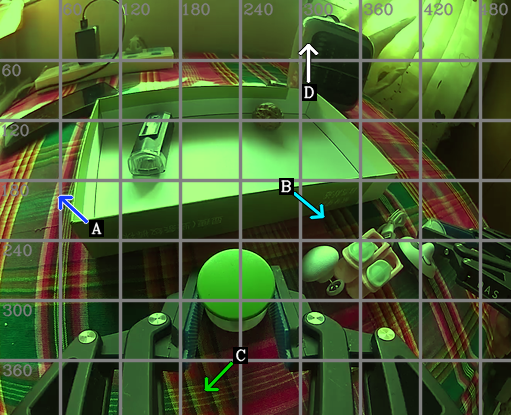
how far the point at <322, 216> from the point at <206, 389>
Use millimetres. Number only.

141

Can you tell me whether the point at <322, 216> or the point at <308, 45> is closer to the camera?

point at <322, 216>

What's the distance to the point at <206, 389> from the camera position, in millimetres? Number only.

88

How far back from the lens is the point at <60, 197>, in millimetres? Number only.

134

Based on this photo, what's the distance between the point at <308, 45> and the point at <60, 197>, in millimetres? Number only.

317

